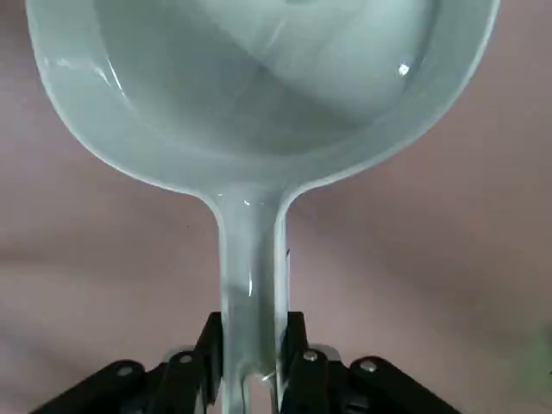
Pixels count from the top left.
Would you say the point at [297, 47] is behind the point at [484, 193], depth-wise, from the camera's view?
No.

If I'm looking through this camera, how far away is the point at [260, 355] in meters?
0.143

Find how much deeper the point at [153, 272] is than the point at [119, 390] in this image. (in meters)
0.470

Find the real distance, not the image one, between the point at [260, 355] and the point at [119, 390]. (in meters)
0.061

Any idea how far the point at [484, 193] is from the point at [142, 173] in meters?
0.414

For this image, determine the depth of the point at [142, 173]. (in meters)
0.165

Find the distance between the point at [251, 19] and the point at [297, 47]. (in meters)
0.031

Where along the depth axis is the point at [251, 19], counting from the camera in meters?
0.194

